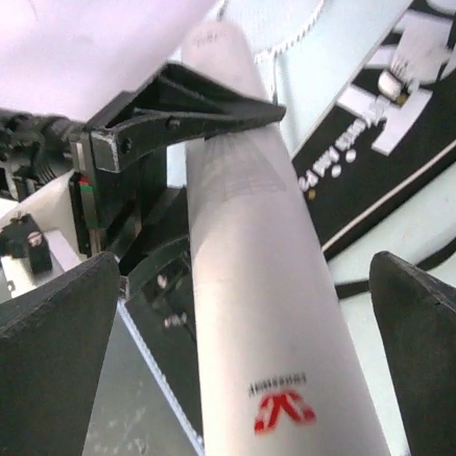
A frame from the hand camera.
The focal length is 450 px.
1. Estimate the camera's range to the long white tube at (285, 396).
The distance between the lens and the long white tube at (285, 396) is 0.152m.
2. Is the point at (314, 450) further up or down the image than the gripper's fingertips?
In the image, the point at (314, 450) appears further down.
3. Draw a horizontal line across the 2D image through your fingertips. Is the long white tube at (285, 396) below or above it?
The long white tube at (285, 396) appears below the fingertips in the 2D image.
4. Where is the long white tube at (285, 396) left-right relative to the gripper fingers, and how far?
In the left-right direction, the long white tube at (285, 396) is displaced from the claw by 0.014m right.
